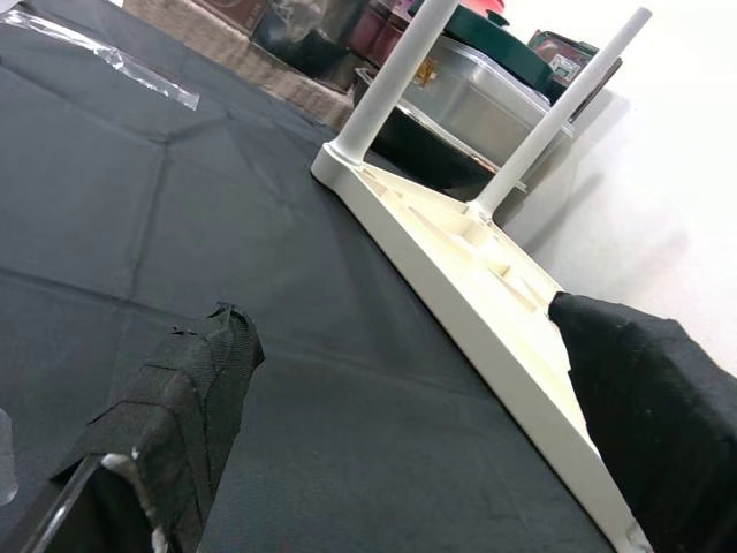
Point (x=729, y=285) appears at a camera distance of 663mm.
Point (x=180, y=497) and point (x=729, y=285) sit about 809mm from each other.
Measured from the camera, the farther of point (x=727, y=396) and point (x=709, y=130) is point (x=709, y=130).
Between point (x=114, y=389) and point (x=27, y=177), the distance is 151mm.
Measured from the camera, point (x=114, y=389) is 197mm away.
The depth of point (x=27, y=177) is 263mm.
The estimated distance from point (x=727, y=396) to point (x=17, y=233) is 280mm.
